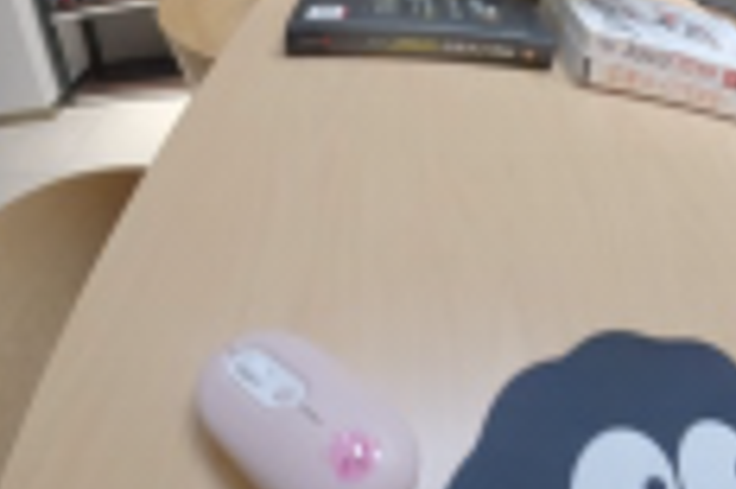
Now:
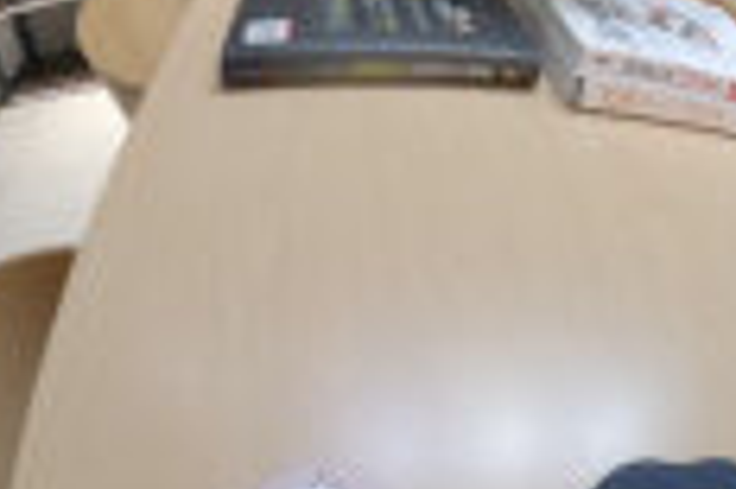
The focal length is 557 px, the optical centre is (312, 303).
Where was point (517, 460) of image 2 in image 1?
[511, 315]
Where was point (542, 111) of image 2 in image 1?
[556, 87]
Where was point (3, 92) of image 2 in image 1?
[66, 91]
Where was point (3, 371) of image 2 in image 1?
[66, 273]
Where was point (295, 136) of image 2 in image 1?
[342, 90]
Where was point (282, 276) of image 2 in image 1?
[323, 179]
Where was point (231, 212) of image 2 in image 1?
[285, 137]
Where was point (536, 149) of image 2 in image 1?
[545, 111]
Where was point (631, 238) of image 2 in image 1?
[623, 177]
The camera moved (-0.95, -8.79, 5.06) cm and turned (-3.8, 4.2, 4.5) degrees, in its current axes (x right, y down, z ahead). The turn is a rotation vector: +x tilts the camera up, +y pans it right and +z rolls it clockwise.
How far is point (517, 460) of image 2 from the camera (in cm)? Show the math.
Same point in image 1: (511, 315)
Lens distortion: too large to triangulate
Depth ≈ 22.6 cm
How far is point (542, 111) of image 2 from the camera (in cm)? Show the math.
Same point in image 1: (556, 87)
Lens distortion: too large to triangulate
Depth ≈ 38.0 cm
